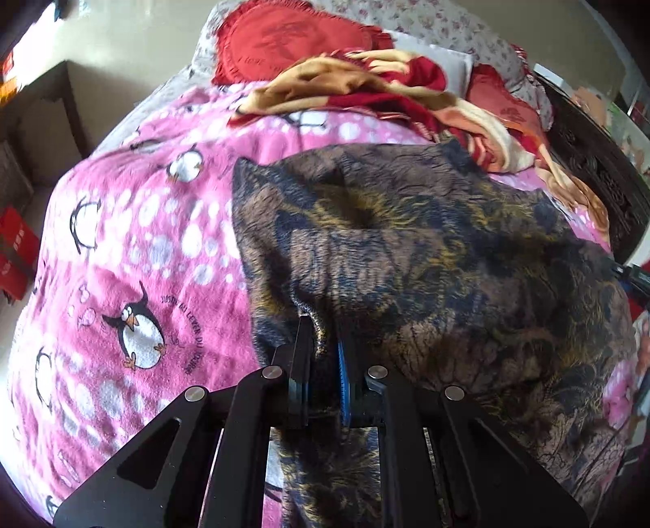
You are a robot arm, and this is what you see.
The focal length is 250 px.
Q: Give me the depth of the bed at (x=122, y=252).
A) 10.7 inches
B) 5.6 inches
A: B
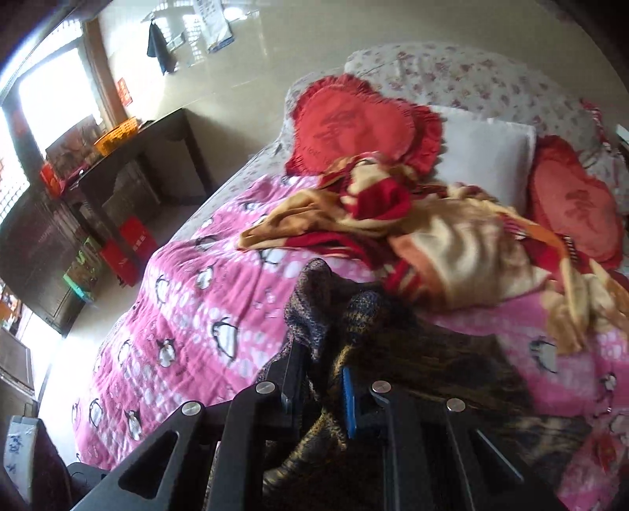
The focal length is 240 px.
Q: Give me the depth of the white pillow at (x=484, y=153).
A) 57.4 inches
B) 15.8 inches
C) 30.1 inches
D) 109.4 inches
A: B
